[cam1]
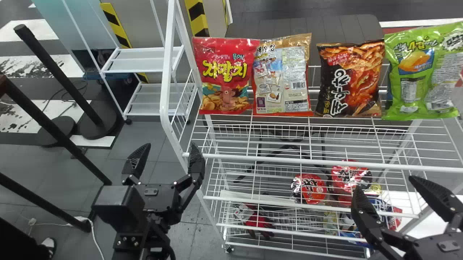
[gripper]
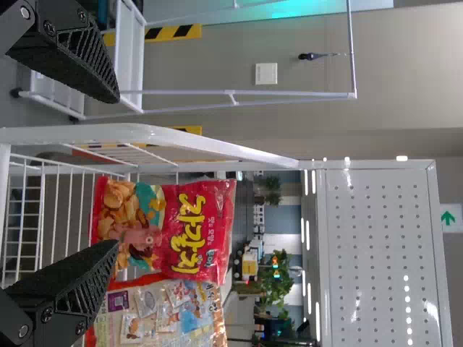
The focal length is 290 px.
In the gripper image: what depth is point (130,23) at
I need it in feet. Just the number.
5
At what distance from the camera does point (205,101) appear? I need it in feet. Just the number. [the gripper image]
5
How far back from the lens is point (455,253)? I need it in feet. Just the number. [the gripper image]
7
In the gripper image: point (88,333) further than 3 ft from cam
Nope.
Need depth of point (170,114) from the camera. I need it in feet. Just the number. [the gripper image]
5
